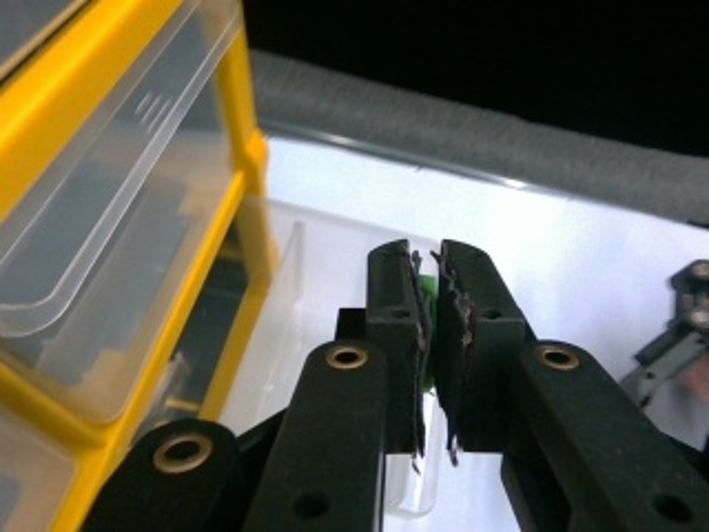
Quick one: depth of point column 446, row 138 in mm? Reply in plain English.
Roughly 1305 millimetres.
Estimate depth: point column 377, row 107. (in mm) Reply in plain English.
About 1348 millimetres.
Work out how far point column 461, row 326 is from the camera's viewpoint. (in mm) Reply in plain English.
About 83 millimetres.
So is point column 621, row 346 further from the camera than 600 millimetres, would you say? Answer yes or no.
no
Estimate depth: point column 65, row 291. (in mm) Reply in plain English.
98 millimetres from the camera.
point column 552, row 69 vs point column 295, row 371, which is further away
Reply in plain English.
point column 552, row 69
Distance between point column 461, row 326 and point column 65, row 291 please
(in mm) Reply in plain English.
~78 millimetres
